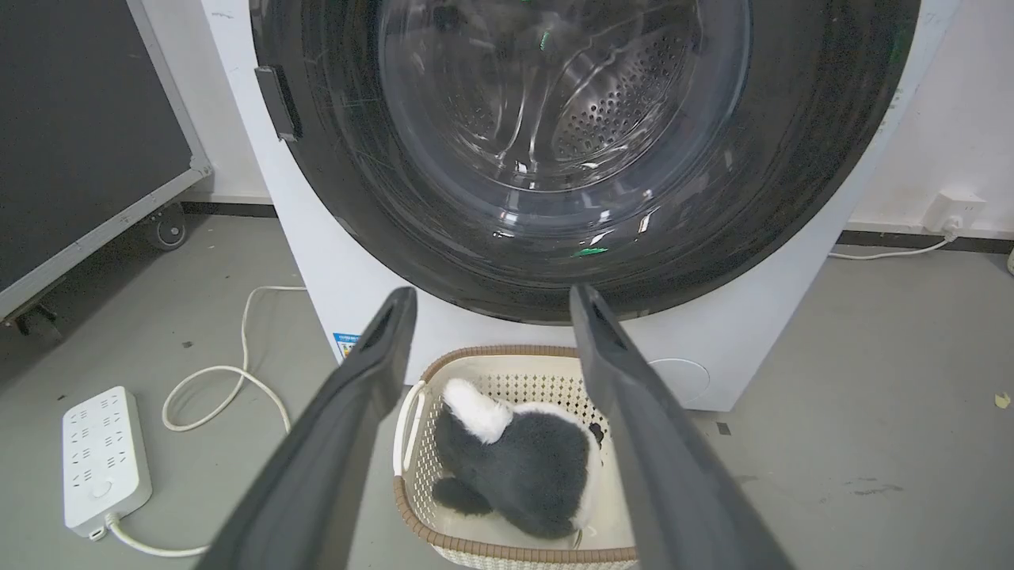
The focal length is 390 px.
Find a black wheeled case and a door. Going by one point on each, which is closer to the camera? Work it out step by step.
Black wheeled case: pixel (79, 134), depth ≈ 74.3 cm
Door: pixel (792, 158), depth ≈ 30.2 cm
Depths: 30.2 < 74.3
Closer: door
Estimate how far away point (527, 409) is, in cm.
48.6
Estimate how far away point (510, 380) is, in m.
0.537
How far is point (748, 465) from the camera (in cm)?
54.3
